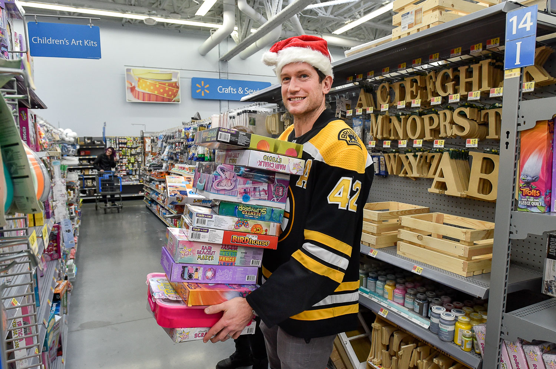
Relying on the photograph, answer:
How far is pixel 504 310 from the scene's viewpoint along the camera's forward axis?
1697 mm

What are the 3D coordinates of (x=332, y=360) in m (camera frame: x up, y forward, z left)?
(-1.38, 2.79, -0.43)

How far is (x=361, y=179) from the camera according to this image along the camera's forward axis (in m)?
1.31

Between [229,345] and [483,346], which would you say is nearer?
[483,346]

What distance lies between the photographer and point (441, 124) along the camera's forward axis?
8.30 feet

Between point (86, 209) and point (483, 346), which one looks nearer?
point (483, 346)

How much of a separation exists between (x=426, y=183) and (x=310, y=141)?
174 cm

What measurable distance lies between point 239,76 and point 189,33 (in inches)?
104

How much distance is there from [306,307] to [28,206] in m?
0.88

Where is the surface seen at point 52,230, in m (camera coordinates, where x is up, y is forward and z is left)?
(-0.43, 3.31, 2.10)

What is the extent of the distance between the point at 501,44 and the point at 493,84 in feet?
0.79

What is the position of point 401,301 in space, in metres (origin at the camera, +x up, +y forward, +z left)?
(-0.78, 2.39, -0.83)

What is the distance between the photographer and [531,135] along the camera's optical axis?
5.18ft

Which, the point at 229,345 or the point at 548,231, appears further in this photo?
the point at 229,345

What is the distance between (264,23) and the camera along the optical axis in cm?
1055

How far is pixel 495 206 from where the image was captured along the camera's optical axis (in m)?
2.34

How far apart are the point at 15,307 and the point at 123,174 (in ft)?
46.8

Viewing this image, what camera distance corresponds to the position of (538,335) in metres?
1.56

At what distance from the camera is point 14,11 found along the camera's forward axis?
92.8 inches

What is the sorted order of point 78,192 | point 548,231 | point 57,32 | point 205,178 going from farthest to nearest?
point 78,192 → point 57,32 → point 548,231 → point 205,178

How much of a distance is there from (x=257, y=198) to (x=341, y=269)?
393mm

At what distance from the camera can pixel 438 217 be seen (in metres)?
2.52

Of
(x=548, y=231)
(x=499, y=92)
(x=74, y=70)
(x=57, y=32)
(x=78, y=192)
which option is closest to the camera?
(x=548, y=231)
